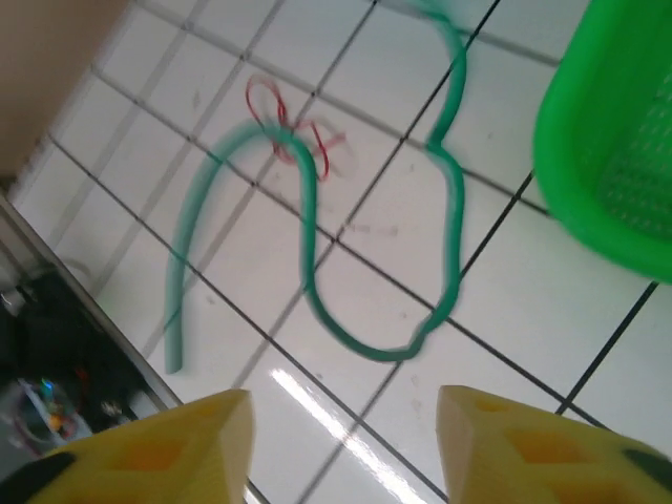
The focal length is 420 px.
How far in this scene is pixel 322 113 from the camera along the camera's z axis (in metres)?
0.371

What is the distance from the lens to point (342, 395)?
1.042ft

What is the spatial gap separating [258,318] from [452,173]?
0.198m

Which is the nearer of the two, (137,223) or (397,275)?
(397,275)

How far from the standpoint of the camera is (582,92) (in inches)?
8.16

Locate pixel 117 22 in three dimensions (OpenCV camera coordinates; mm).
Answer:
(-270, -289, 508)

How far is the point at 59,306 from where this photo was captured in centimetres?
43.7

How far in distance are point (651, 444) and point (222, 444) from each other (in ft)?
0.915

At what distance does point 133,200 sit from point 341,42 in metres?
0.267

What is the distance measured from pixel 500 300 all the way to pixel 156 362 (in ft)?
1.013

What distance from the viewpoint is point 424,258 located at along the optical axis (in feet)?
1.027

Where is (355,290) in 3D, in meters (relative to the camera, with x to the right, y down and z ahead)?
(0.016, 0.027, 0.329)

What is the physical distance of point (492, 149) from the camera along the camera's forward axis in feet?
1.013

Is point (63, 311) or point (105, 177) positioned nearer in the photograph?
point (63, 311)

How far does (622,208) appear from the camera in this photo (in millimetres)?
268

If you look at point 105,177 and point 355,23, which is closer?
point 355,23

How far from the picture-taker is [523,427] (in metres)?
0.071

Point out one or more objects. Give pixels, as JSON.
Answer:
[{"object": "small red cable", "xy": [280, 107]}, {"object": "green cable", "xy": [309, 239]}]
